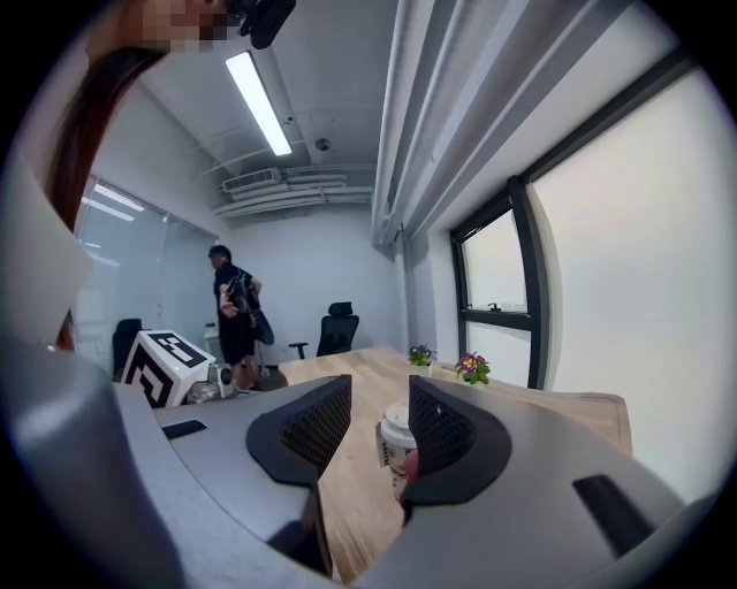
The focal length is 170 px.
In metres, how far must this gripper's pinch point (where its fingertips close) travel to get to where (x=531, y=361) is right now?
1.18

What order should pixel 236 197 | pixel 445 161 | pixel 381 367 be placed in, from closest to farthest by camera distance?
1. pixel 381 367
2. pixel 445 161
3. pixel 236 197

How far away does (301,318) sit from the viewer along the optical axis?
2.66 m

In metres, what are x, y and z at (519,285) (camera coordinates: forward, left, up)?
(0.970, -0.961, 0.048)

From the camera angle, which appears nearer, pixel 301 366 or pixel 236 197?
pixel 301 366

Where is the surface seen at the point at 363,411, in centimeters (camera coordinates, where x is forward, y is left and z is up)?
(49.5, 4.1, -38.0)

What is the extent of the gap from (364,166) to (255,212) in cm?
201.0

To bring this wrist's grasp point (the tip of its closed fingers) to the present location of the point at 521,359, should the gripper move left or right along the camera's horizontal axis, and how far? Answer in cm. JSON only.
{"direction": "right", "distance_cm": 99.1}

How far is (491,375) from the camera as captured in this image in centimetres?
126.0

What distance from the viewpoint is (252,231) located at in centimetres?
270.8

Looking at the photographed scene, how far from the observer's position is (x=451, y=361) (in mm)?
1660

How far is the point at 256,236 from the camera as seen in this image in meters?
2.71

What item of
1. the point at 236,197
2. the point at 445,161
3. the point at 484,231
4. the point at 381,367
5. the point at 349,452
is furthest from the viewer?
the point at 236,197

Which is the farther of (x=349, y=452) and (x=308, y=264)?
(x=308, y=264)

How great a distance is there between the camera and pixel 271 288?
8.718ft

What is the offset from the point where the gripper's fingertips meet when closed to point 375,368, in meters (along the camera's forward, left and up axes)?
(0.765, -0.007, -0.346)

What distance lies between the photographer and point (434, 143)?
0.80m

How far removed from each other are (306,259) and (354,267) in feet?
2.63

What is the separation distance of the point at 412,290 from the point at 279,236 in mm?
2431

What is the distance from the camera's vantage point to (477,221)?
1.30m

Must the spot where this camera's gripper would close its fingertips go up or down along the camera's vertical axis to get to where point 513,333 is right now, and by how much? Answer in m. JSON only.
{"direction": "down", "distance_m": 0.230}

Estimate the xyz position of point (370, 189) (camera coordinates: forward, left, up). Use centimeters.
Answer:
(239.7, 8.8, 156.9)

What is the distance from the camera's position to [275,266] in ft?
8.82

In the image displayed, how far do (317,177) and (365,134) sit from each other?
964 millimetres

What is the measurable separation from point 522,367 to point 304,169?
11.489ft

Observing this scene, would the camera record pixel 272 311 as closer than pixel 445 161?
No

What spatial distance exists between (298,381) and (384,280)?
2.20 meters
